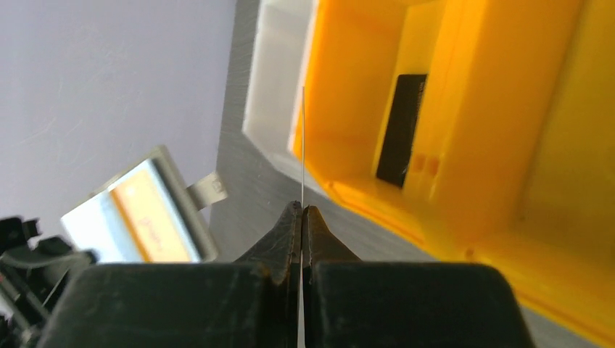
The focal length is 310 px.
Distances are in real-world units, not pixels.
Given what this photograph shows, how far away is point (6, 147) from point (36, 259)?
40.4cm

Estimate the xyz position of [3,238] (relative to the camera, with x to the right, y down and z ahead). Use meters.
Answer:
(-0.339, 0.070, 0.345)

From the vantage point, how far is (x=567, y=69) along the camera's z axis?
0.523ft

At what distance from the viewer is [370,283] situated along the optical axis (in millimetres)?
33

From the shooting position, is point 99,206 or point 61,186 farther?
point 61,186

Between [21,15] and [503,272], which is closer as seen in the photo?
[503,272]

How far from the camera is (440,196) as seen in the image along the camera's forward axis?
5.37 inches

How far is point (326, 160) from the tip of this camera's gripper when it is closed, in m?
0.104

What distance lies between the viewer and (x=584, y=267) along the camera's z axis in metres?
0.139

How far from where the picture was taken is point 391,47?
254mm

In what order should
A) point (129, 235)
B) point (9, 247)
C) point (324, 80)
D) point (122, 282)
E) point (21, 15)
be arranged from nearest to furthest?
point (122, 282)
point (324, 80)
point (129, 235)
point (9, 247)
point (21, 15)

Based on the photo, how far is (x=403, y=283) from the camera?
0.033 m

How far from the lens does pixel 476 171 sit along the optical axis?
0.479ft

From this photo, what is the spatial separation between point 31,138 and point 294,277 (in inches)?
29.38

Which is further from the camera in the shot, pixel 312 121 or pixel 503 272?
pixel 312 121

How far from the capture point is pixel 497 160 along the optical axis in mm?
152

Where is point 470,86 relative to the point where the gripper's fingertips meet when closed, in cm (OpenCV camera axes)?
(7.0, -5.4, -2.0)

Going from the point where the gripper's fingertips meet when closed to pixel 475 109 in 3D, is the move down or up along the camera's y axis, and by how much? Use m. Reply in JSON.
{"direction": "up", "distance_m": 0.045}

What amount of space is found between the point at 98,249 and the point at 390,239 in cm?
26.6

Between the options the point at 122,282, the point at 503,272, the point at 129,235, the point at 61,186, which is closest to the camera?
the point at 122,282

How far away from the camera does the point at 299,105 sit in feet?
0.785

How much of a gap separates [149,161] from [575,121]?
0.909 feet

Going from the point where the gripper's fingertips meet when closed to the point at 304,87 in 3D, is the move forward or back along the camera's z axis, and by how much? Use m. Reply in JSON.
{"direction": "forward", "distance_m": 0.084}

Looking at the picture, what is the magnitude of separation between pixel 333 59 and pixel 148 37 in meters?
0.579

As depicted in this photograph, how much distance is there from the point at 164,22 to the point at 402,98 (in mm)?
614

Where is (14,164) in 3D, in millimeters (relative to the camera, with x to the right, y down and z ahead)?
(-555, -19, 584)

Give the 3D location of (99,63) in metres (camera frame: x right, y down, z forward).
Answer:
(-0.415, -0.221, 0.614)
